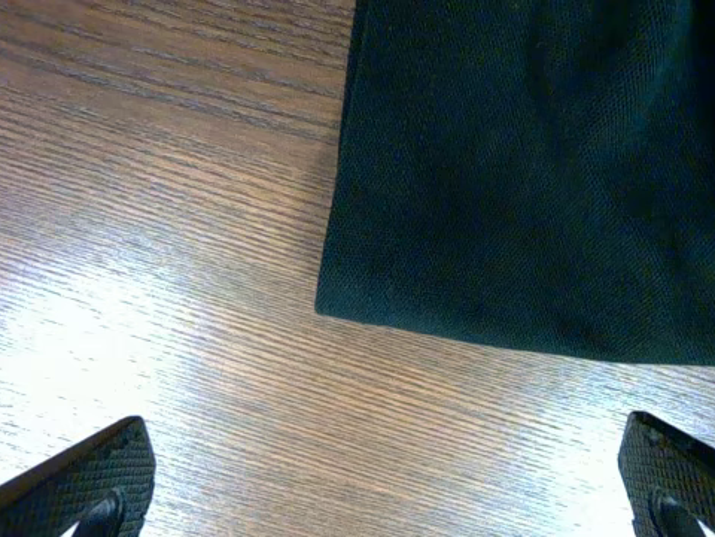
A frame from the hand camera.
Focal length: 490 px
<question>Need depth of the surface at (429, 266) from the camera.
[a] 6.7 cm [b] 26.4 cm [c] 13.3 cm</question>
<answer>[c] 13.3 cm</answer>
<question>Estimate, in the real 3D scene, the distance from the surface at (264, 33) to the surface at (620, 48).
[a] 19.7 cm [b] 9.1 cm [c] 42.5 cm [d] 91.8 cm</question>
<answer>[b] 9.1 cm</answer>
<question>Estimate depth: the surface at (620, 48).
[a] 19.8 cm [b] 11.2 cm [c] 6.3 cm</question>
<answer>[b] 11.2 cm</answer>
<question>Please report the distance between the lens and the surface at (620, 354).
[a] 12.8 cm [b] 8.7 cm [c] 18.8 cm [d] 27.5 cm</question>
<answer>[a] 12.8 cm</answer>
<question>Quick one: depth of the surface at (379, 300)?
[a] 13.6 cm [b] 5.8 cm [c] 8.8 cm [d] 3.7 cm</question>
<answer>[a] 13.6 cm</answer>
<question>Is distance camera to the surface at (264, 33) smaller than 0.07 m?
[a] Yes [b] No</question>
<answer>[b] No</answer>
